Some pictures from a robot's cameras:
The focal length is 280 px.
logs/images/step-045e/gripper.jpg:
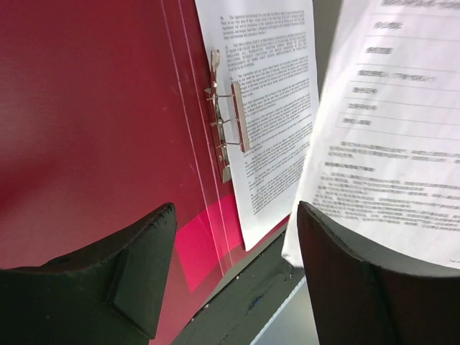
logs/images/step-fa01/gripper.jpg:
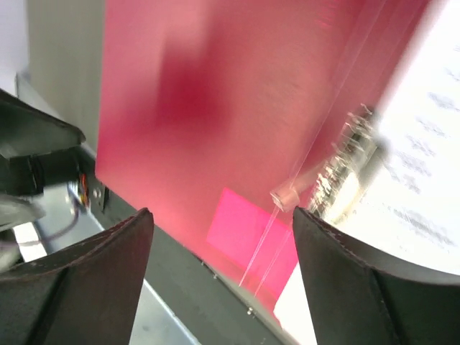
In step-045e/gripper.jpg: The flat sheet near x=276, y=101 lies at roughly 35.2 cm from the camera.
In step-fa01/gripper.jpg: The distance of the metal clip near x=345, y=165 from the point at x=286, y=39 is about 10.2 cm.
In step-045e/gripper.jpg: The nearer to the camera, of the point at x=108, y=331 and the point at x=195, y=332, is the point at x=108, y=331.
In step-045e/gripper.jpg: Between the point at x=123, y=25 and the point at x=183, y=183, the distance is 13.7 cm.
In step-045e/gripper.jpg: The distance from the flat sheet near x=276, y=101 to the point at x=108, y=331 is 31.9 cm.
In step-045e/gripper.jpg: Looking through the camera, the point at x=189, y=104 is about 25.8 cm away.
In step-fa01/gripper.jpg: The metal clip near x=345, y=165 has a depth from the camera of 19.6 cm.
